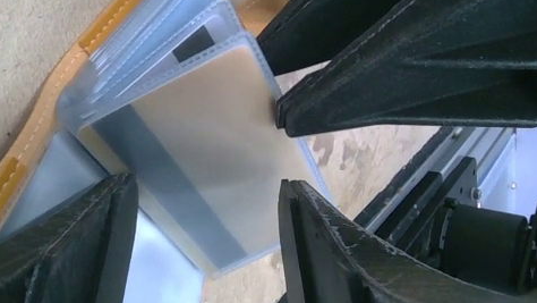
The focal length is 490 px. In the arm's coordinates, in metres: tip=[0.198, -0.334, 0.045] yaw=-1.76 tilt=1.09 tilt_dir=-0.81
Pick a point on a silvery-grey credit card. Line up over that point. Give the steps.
Silvery-grey credit card: pixel (199, 149)
Spot straight below the gripper: (176, 182)
Offset right in the picture: about 0.002 m
Offset up in the picture: about 0.011 m
Picture right, in the arm's axes = (cos(yaw), sin(yaw)) = (cos(-1.76), sin(-1.76)) = (-0.188, -0.982)
Picture up, in the arm's axes = (-sin(yaw), cos(yaw)) = (0.982, -0.188)
Move = offset right * picture right + offset up * picture up = 0.002 * (-0.188, -0.982) + 0.011 * (0.982, -0.188) = (0.010, -0.004) m
Target = tip + move = (0.198, -0.334) + (0.010, -0.004) = (0.208, -0.338) m
Length of the move = sqrt(0.010^2 + (-0.004)^2) = 0.011 m
Lined up before the move (within 0.02 m)? 0.011 < 0.02, so yes
